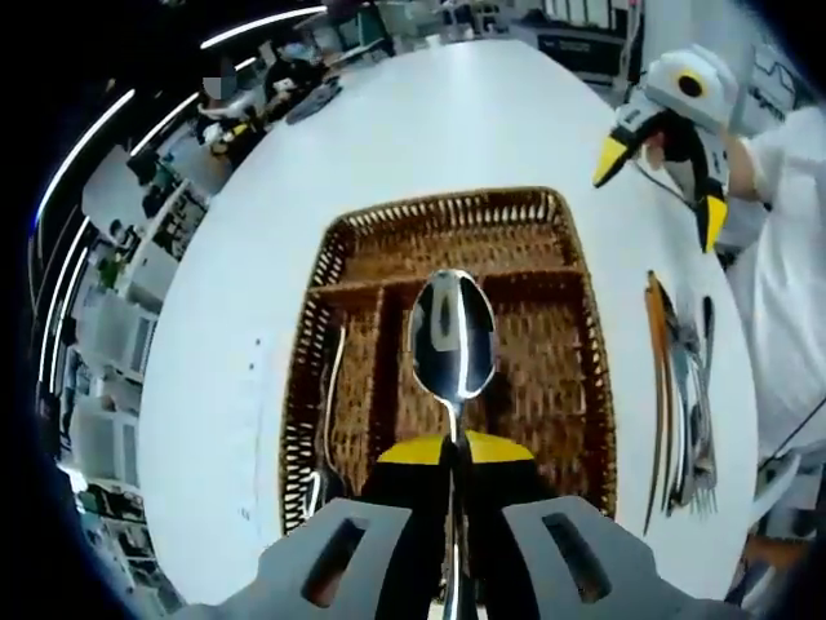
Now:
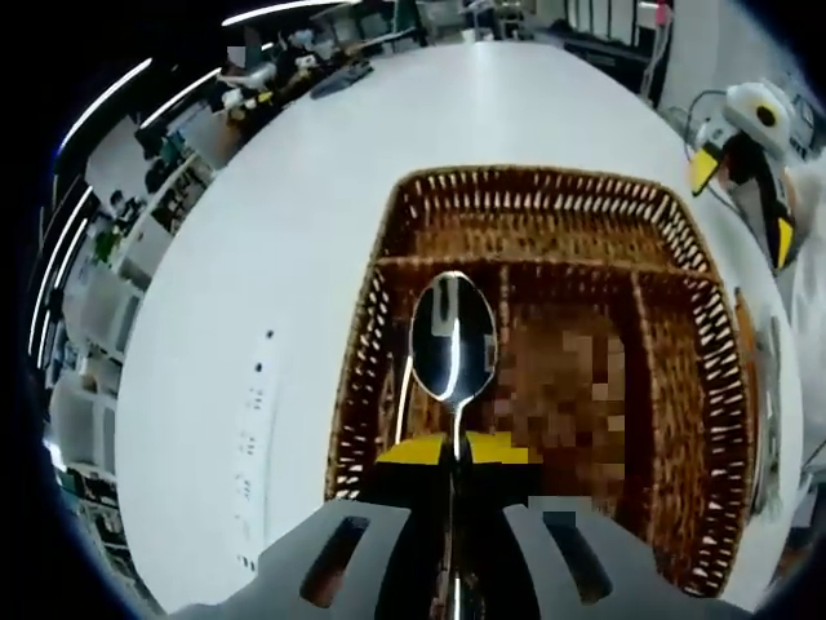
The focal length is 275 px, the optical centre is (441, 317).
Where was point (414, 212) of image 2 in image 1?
[343, 246]
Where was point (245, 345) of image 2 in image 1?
[242, 352]
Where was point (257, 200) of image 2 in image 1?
[246, 232]
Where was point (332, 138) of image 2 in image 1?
[302, 171]
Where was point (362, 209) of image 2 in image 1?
[316, 241]
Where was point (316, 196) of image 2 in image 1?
[287, 230]
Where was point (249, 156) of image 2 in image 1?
[239, 186]
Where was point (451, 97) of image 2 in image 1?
[399, 118]
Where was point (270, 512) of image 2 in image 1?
[257, 462]
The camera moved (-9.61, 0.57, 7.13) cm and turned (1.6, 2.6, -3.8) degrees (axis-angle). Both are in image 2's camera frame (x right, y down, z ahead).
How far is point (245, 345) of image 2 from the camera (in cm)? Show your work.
Same point in image 1: (242, 352)
Lens distortion: too large to triangulate
Depth ≈ 20.9 cm
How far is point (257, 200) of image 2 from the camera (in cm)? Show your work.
Same point in image 1: (246, 232)
Lens distortion: too large to triangulate
Depth ≈ 33.1 cm
